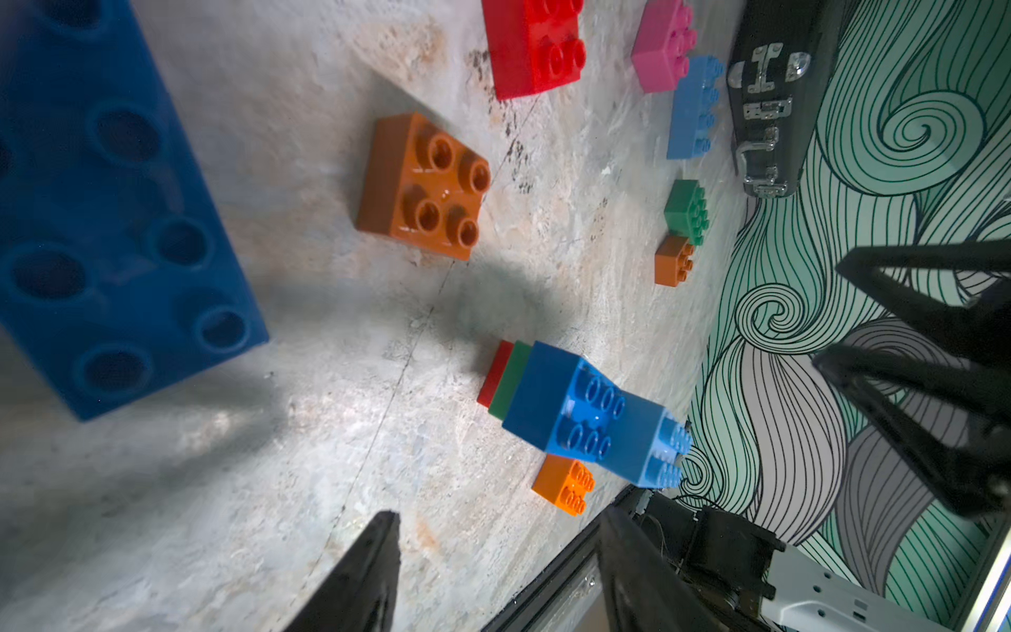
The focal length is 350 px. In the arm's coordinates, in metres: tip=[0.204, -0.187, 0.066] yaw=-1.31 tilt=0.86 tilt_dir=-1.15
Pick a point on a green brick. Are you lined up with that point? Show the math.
Green brick: at (686, 214)
Where the gripper would land if it went straight down: (375, 427)
Gap right in the image ≈ 0.294 m
Gap up in the image ≈ 0.058 m
Image right, in the arm's axes = (cos(yaw), sin(yaw)) = (cos(-1.31), sin(-1.31)) = (0.258, -0.966)
Image up, in the arm's axes = (-sin(yaw), cos(yaw)) = (0.966, 0.258)
Move = gap right × image right + gap up × image up = 0.294 × (0.258, -0.966) + 0.058 × (0.966, 0.258) = (0.132, -0.269) m
New position = tip + move = (0.204, -0.187) + (0.132, -0.269) = (0.336, -0.456) m
Length of the move = √(0.132² + (-0.269)²) = 0.300 m
Lined up (within 0.02 m)? 0.300 ≥ 0.02, so no
